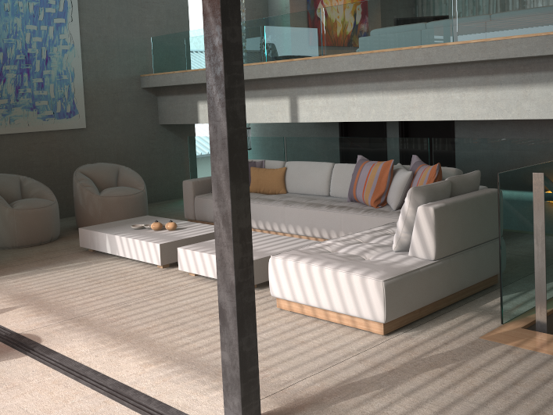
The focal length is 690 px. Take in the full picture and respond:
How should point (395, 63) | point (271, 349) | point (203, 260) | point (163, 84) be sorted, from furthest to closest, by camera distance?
point (163, 84) > point (395, 63) > point (203, 260) > point (271, 349)

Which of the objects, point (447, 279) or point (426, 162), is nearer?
point (447, 279)

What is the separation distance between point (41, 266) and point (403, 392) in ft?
13.9

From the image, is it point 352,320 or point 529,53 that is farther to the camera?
point 529,53

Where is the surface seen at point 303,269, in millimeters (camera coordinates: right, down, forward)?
(183, 416, 4775)

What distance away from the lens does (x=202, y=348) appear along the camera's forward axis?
436cm

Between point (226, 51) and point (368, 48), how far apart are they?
16.0 feet

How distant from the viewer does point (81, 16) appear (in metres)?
9.41

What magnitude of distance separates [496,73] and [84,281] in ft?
14.2

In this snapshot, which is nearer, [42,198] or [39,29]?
[42,198]

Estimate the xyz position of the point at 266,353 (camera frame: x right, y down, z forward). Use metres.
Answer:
(-0.06, 0.87, 4.23)

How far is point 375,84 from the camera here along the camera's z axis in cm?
769

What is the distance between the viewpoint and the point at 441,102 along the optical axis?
7168 mm

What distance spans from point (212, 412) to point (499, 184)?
2297mm

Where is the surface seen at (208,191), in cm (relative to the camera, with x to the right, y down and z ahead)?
(-83, -20, 845)

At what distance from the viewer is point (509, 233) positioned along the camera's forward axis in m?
4.61

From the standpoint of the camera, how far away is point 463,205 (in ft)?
16.3

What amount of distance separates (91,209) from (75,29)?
2.76 m

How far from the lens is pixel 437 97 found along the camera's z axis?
7.19 meters

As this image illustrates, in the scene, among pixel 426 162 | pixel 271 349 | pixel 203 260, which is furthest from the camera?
pixel 426 162

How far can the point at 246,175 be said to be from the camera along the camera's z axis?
3121 millimetres

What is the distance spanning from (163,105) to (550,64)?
19.2 feet

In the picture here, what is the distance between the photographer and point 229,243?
122 inches
